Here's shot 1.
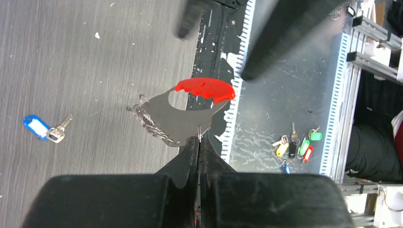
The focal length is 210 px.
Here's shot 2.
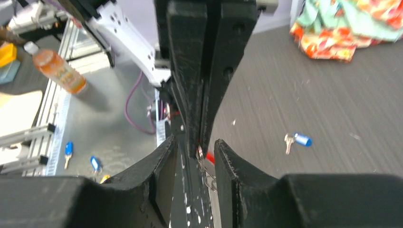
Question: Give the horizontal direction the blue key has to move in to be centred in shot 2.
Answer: Left

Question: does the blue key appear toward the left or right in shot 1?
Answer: Left

